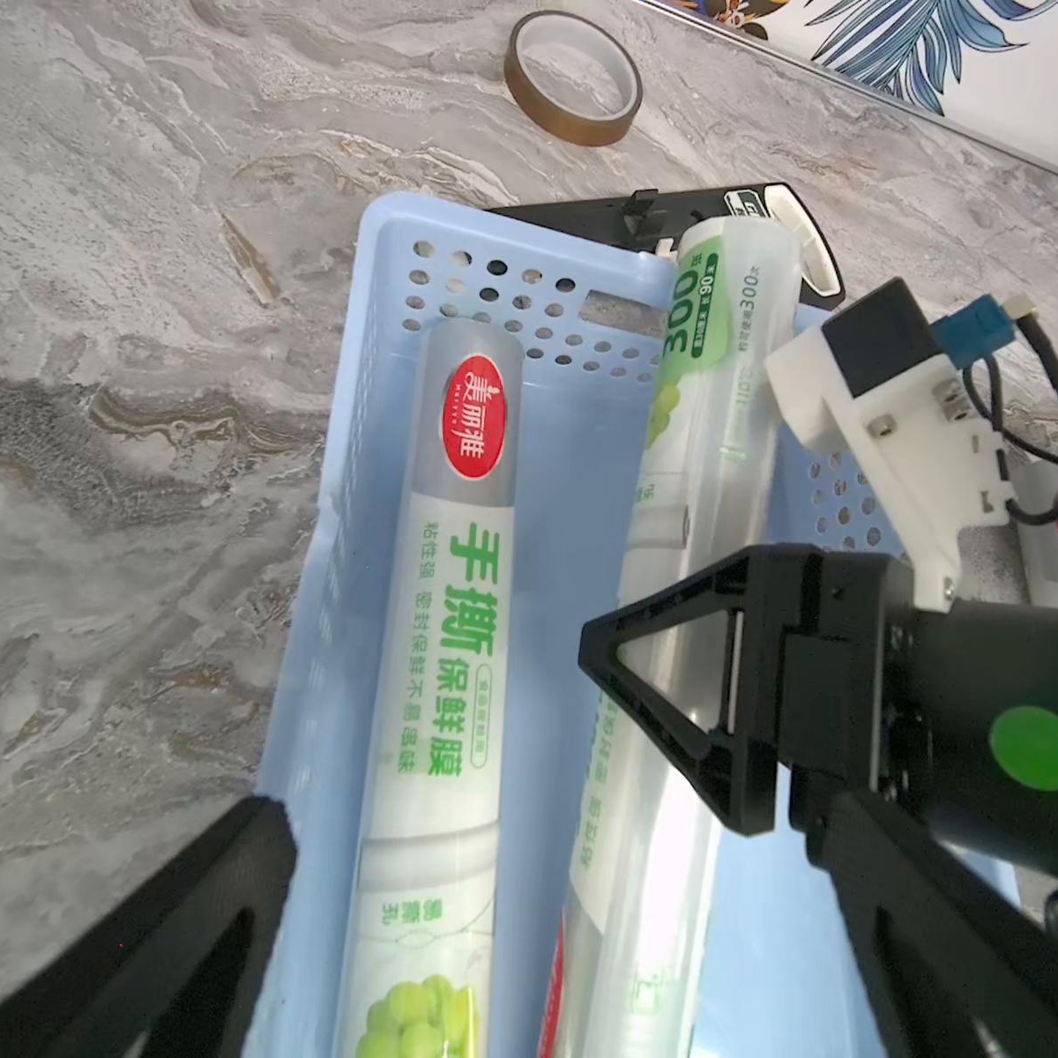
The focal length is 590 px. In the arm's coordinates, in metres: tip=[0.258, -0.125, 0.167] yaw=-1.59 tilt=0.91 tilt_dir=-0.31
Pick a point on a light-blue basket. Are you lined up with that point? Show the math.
Light-blue basket: at (448, 258)
Going straight down, the gripper lands at: (445, 799)
Gap right in the picture ≈ -0.018 m
Gap up in the picture ≈ 0.184 m
Picture right, in the arm's axes = (cos(yaw), sin(yaw)) = (cos(-1.59), sin(-1.59)) = (-0.019, -1.000)
Picture up, in the arm's axes = (-sin(yaw), cos(yaw)) = (1.000, -0.019)
Move = gap right × picture right + gap up × picture up = -0.018 × (-0.019, -1.000) + 0.184 × (1.000, -0.019) = (0.184, 0.015) m
Goal = tip + move = (0.258, -0.125) + (0.184, 0.015) = (0.442, -0.110) m
Length of the move = √(0.184² + 0.015²) = 0.185 m
Lined up (within 0.02 m)? 0.185 ≥ 0.02, so no
